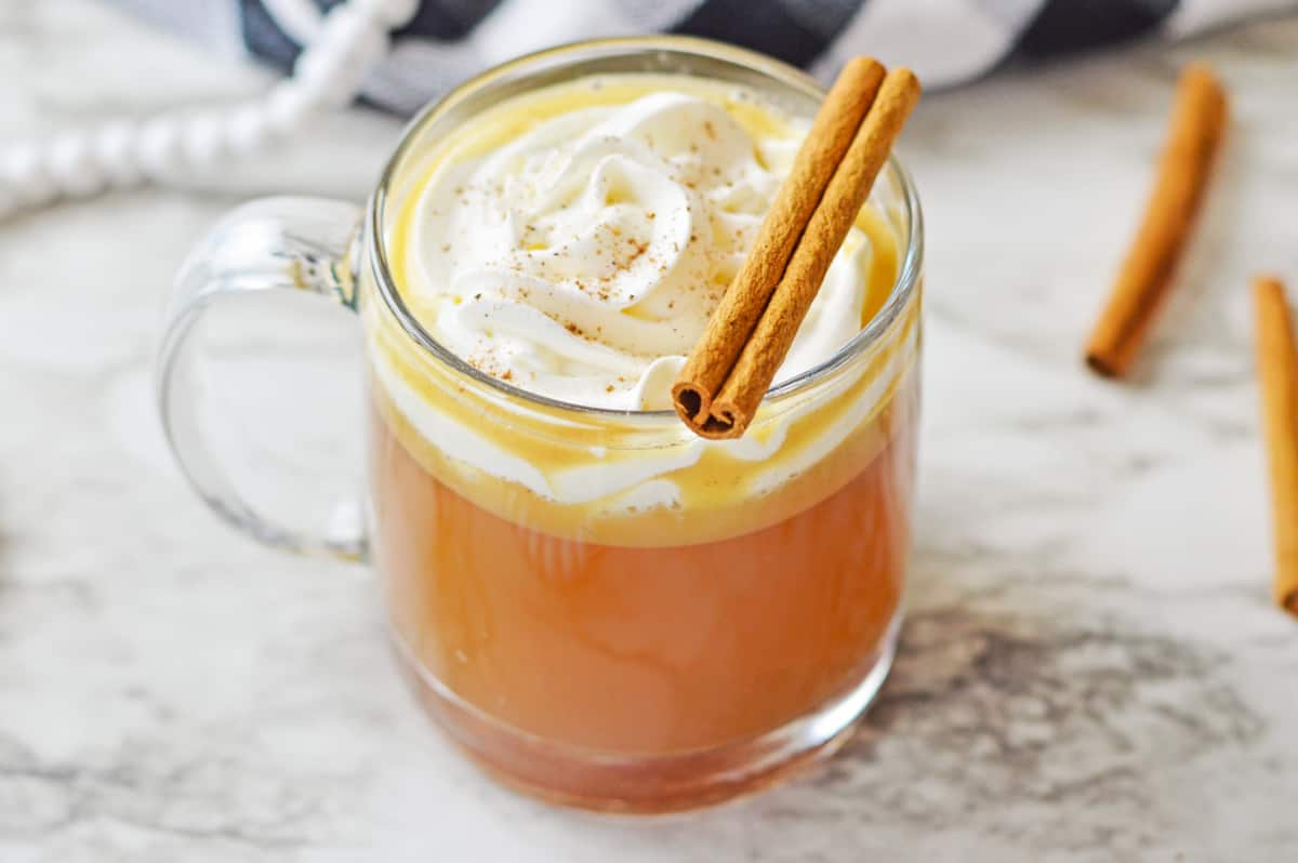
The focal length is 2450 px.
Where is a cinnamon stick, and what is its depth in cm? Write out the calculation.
Location: (775, 239)
Opposite edges: (681, 417), (871, 60)
Size in pixels = √((871 - 681)² + (417 - 60)²) = 404 px
Actual size ≈ 5.9 cm
Depth = focal length × actual size / size in pixels = 2450 × 5.9 / 404 = 35.8 cm
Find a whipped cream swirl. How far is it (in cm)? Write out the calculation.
Location: (610, 249)
Opposite edges: (408, 277), (856, 229)
Size in pixels = √((856 - 408)² + (277 - 229)²) = 451 px
Actual size ≈ 6.7 cm
Depth = focal length × actual size / size in pixels = 2450 × 6.7 / 451 = 36.4 cm
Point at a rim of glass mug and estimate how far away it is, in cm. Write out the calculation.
Location: (612, 52)
Opposite edges: (379, 181), (921, 231)
Size in pixels = √((921 - 379)² + (231 - 181)²) = 544 px
Actual size ≈ 8.4 cm
Depth = focal length × actual size / size in pixels = 2450 × 8.4 / 544 = 37.8 cm
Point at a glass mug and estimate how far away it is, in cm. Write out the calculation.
Location: (573, 567)
Opposite edges: (241, 209), (859, 713)
Size in pixels = √((859 - 241)² + (713 - 209)²) = 797 px
Actual size ≈ 12.0 cm
Depth = focal length × actual size / size in pixels = 2450 × 12.0 / 797 = 36.9 cm
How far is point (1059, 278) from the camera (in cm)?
48.9
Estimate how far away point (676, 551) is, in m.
0.351
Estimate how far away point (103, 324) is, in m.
0.479
